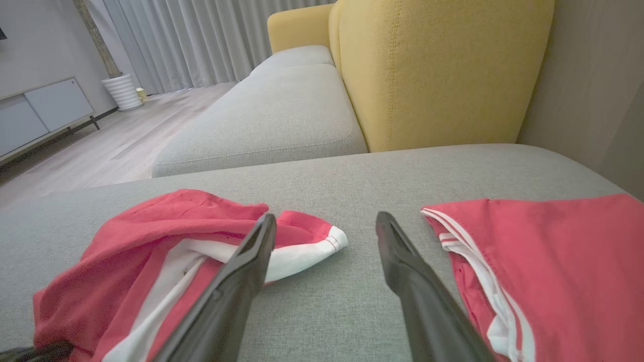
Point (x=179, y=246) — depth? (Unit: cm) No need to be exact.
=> Around 20cm.
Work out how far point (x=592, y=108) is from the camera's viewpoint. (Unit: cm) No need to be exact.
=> I'd say 38cm.
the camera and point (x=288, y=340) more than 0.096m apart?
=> yes
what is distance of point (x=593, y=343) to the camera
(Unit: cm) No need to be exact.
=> Point (x=593, y=343) sits about 14cm away.
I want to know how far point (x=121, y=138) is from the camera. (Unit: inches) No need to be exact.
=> 80in.
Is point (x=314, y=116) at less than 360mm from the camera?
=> no
